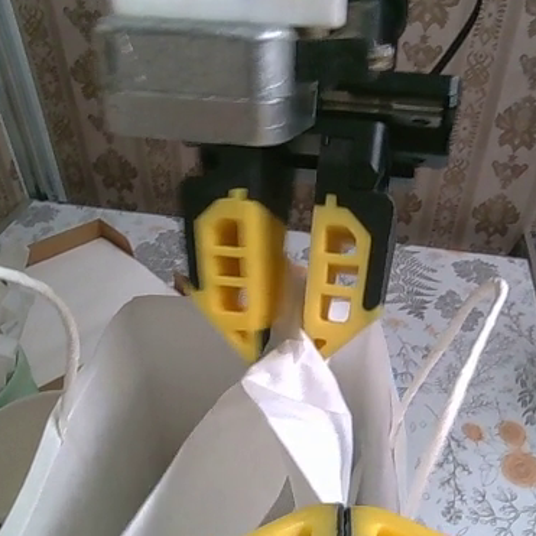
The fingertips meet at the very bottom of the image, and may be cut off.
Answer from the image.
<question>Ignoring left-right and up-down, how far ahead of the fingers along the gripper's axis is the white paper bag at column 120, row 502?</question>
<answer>About 0.135 metres, forward only.</answer>
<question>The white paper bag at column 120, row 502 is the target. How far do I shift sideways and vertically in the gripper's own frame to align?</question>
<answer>You'd move 0.104 metres left and 0.120 metres down.</answer>
